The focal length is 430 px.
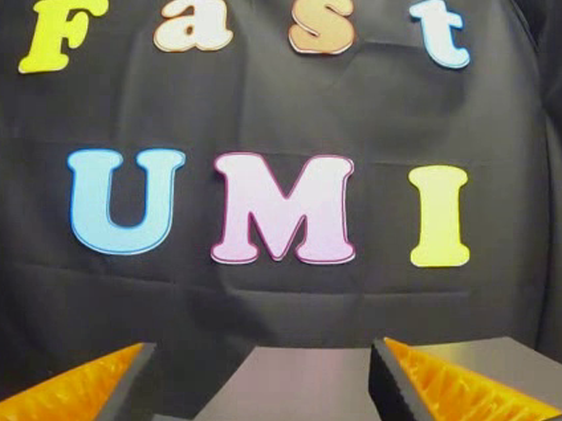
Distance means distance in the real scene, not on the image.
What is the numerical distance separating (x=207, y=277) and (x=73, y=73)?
2.651ft

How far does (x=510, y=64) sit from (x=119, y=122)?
3.811ft

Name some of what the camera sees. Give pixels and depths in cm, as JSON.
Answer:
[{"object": "dark flat slab", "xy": [292, 400], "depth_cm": 41.8}]

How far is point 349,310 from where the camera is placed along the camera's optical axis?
1.03 m

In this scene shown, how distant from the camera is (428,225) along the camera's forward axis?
106.0 cm

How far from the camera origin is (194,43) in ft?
3.85

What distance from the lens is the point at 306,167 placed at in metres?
1.10

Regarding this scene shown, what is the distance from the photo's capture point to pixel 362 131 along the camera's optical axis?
3.670 ft

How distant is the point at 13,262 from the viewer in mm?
1062

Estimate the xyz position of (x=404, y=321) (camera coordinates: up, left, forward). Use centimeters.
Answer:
(-32.1, -30.6, 102.1)

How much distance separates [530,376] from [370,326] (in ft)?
2.06

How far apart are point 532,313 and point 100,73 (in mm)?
1438

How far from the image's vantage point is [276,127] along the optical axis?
44.25 inches

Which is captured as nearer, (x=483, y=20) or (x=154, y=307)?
(x=154, y=307)

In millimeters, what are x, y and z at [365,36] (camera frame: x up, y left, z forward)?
(583, -253, 1166)

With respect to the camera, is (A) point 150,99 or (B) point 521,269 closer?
(B) point 521,269

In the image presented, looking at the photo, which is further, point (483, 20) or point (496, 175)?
point (483, 20)

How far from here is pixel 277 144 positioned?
3.663 ft
